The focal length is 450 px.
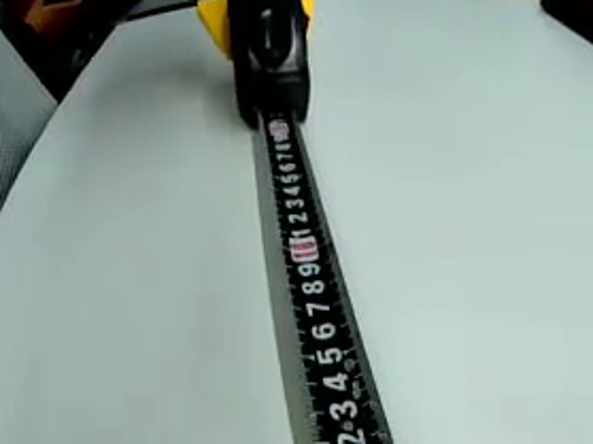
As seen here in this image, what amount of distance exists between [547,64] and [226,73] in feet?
0.949

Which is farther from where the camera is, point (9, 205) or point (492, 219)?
point (9, 205)

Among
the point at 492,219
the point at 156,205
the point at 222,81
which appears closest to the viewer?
the point at 492,219

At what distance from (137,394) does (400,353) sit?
0.099 metres

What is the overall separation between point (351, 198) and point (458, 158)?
0.236 feet

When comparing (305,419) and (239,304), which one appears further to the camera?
(239,304)

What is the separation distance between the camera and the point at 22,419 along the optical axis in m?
0.141

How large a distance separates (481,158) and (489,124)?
4.3 centimetres

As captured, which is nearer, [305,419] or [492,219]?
[305,419]

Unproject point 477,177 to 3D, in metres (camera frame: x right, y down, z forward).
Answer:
(0.098, -0.025, 0.231)

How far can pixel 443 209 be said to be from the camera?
8.37 inches

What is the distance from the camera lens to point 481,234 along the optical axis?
19.7 centimetres

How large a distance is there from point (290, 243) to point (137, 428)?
9.6 centimetres

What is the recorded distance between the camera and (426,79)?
32.4 centimetres

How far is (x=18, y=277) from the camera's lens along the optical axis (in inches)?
7.88

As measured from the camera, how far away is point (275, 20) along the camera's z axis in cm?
25.0

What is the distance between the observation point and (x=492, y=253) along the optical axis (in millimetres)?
188

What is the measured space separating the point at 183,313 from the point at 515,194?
17.4cm

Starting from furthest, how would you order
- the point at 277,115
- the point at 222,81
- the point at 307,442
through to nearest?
the point at 222,81 → the point at 277,115 → the point at 307,442

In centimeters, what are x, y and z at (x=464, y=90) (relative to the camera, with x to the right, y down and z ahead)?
(12.2, -10.1, 31.0)

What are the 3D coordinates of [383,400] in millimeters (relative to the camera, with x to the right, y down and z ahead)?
(29, 61, 143)

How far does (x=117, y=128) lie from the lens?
306mm

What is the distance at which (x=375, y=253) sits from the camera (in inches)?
7.68
